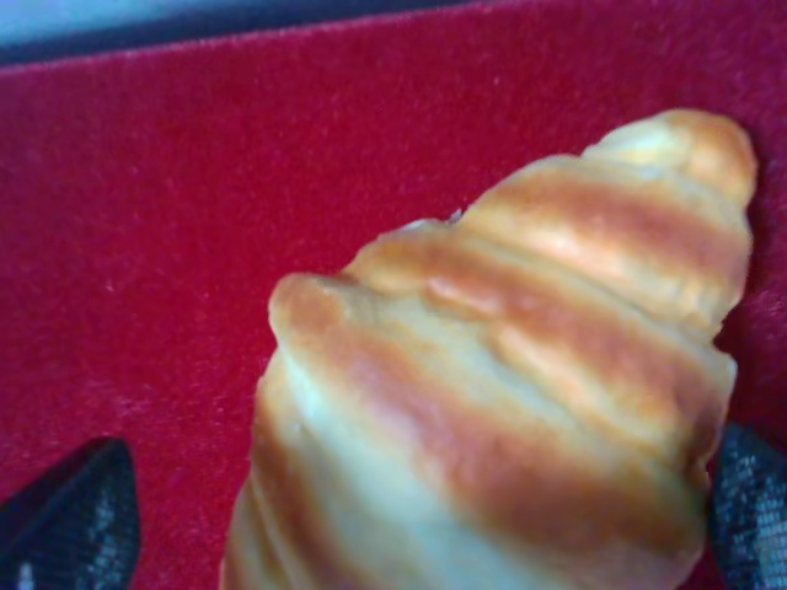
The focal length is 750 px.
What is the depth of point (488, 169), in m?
0.151
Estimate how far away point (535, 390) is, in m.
0.109
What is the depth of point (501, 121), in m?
0.150
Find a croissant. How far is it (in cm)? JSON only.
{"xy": [490, 405], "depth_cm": 10.7}
